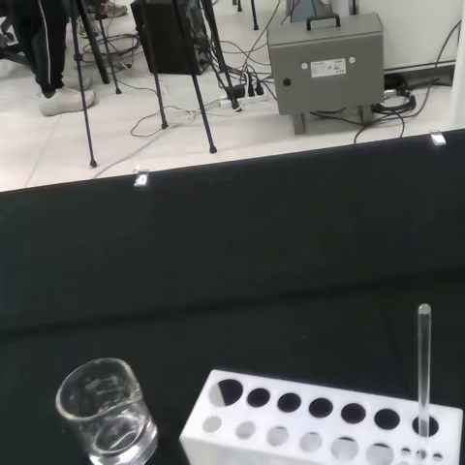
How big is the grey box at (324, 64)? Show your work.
Real size: about 43.3 cm
Opposite edges: (272, 71), (383, 57)
Size in the image = sqrt((383 - 272)^2 + (71 - 57)^2) = 112 px
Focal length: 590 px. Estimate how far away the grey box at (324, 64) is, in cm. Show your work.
Distance = focal length * real size / size in the image = 590 * 43.3 / 112 = 228.1 cm
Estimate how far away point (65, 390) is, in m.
0.55
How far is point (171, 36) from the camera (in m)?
2.77
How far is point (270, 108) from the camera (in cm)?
271.6
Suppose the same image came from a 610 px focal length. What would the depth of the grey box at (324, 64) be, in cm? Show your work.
Distance = focal length * real size / size in the image = 610 * 43.3 / 112 = 235.8 cm
